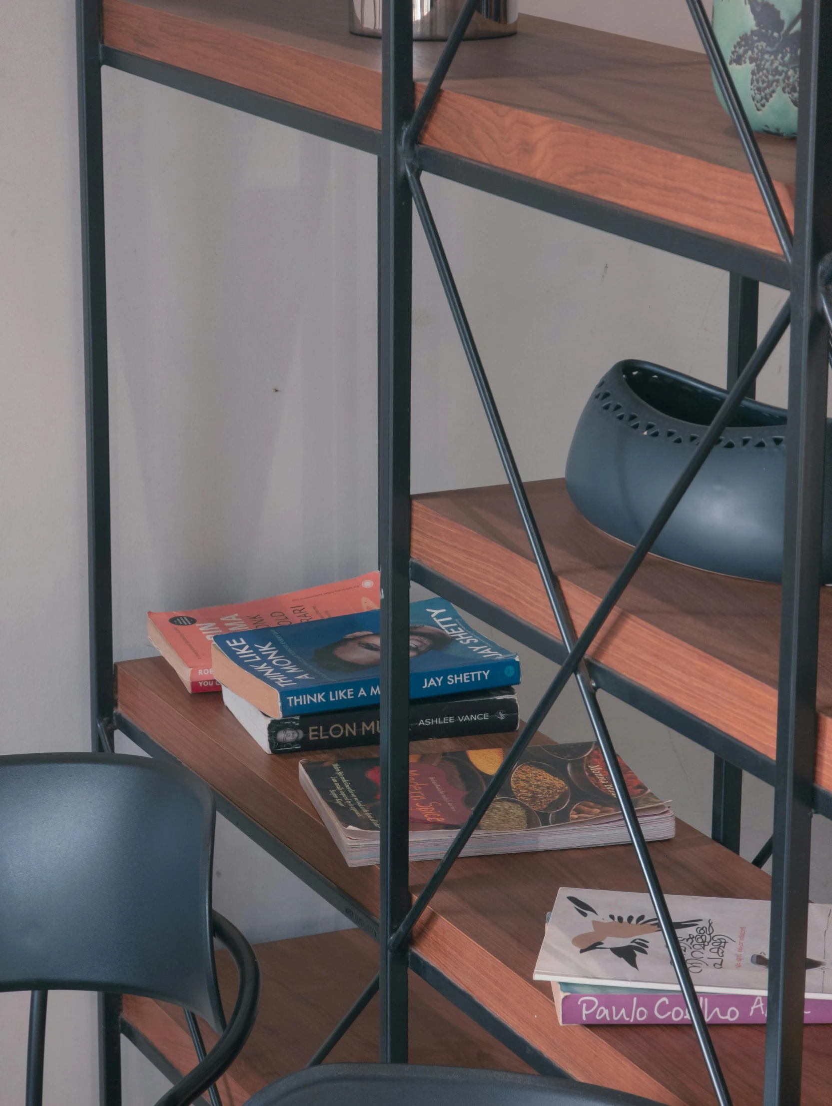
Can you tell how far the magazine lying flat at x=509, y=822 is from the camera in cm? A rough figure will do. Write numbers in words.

One hundred thirty-five centimetres.

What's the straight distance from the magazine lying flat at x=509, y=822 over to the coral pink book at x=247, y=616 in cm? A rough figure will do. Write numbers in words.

Thirty-eight centimetres.

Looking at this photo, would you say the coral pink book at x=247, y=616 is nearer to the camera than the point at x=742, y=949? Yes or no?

No.

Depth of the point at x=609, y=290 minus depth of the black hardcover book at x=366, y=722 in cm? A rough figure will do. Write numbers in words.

Twenty-six centimetres.

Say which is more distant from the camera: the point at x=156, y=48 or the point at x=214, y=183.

The point at x=214, y=183.

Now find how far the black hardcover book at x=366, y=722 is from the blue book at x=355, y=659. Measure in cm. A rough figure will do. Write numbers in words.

Six centimetres.

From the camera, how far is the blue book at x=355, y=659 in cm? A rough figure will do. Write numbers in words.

One hundred fifty-four centimetres.

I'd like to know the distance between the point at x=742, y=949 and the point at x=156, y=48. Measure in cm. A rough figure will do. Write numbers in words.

Seventy-one centimetres.

